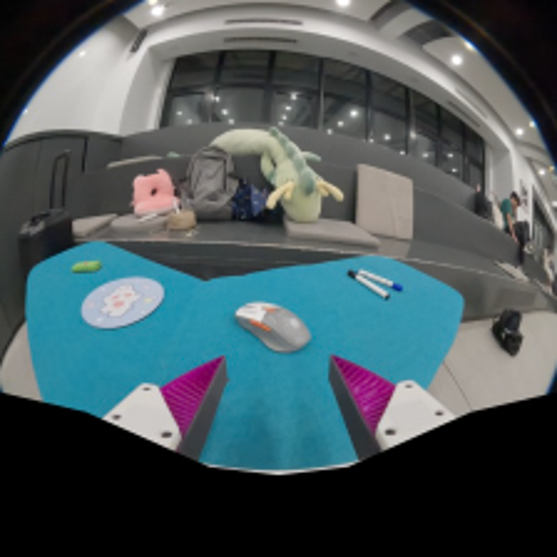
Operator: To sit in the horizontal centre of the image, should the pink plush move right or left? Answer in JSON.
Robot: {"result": "right"}
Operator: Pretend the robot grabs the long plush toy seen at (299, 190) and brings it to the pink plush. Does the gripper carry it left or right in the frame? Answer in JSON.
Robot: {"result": "left"}
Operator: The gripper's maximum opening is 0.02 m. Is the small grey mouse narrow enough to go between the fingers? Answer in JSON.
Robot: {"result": false}
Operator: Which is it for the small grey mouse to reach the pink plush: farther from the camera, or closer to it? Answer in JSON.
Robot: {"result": "farther"}
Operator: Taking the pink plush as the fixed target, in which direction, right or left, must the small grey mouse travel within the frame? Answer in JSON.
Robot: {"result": "left"}
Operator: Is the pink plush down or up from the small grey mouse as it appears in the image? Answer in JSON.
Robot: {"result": "up"}
